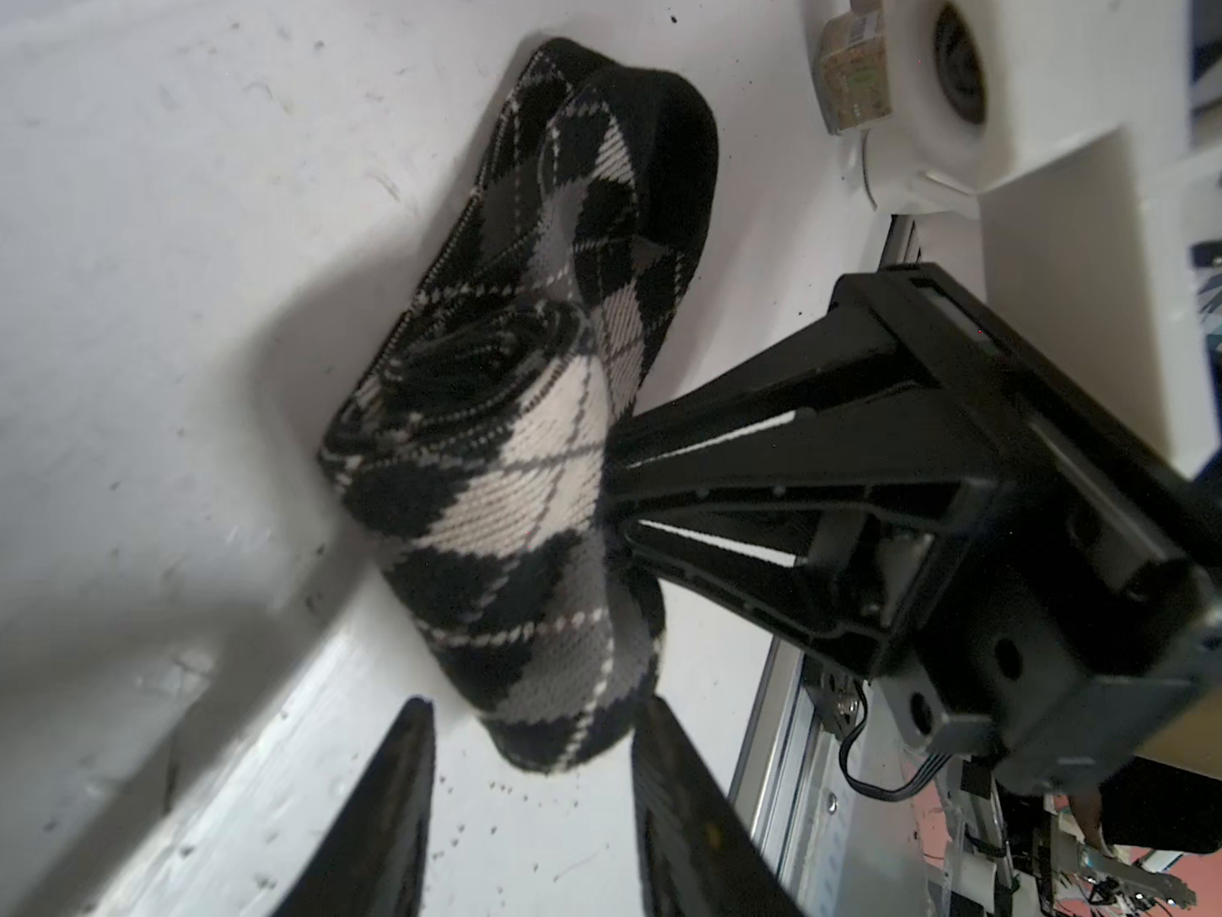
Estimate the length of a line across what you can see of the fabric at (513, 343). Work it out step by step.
Real span ≈ 14.7 cm
Endpoints: (472, 704), (548, 42)
Span in pixels = √((548 - 472)² + (704 - 42)²) = 666 px
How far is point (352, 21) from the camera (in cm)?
11.2
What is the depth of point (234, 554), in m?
0.098
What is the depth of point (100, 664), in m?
0.085
